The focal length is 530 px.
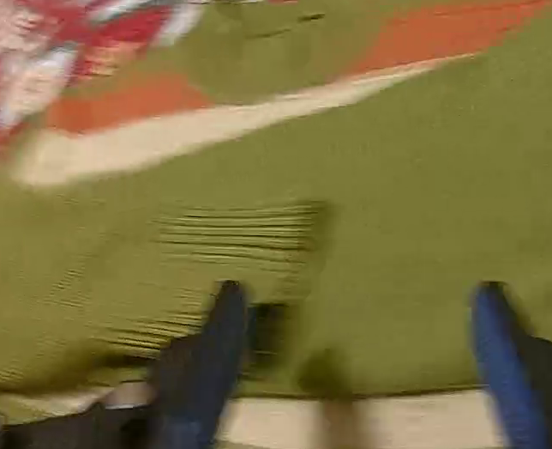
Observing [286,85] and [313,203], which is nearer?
[313,203]

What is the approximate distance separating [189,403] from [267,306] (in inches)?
3.30

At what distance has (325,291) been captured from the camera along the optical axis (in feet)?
0.528

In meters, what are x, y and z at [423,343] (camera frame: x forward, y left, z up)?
(0.138, -0.039, -0.033)

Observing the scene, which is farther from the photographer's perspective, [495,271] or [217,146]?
[217,146]

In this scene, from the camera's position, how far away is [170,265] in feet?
0.605

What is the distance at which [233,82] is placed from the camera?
237 millimetres

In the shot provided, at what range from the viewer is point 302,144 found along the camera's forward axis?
192 mm

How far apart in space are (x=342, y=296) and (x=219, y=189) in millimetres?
65

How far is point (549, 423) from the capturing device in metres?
0.073

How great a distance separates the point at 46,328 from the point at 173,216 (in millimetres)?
72

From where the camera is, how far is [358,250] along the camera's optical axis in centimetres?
16.1

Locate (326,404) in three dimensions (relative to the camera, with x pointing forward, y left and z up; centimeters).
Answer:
(14.9, -1.3, -5.3)

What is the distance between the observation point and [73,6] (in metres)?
0.522

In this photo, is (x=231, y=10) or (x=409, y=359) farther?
(x=231, y=10)

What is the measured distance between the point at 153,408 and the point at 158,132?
0.562 ft

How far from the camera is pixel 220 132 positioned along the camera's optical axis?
21.7 cm

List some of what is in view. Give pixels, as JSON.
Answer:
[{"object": "green garment", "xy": [438, 167]}]
